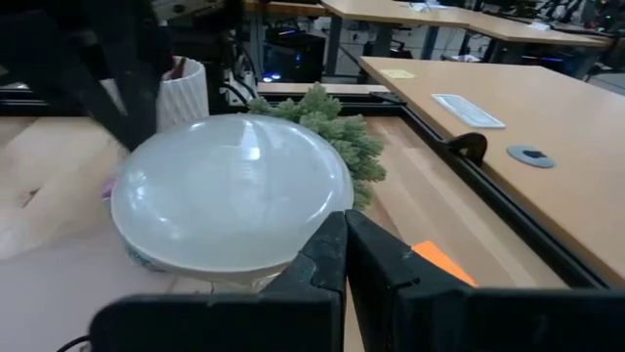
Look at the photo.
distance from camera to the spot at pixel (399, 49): 267.4 cm
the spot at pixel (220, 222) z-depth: 11.3 cm
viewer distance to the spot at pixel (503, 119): 66.7 cm
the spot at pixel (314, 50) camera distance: 234.7 cm
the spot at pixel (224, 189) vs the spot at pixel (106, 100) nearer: the spot at pixel (224, 189)
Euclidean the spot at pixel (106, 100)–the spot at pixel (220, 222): 9.3 cm
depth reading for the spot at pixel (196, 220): 11.2 cm
